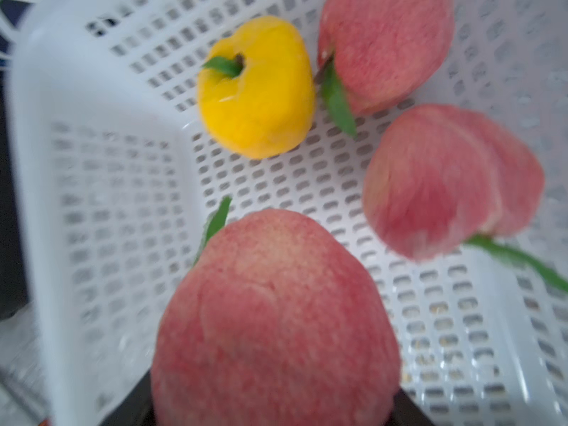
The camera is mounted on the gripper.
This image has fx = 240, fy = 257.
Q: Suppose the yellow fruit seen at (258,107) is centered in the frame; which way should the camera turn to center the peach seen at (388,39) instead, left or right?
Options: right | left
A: right
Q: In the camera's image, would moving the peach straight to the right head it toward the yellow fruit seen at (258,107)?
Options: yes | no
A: no
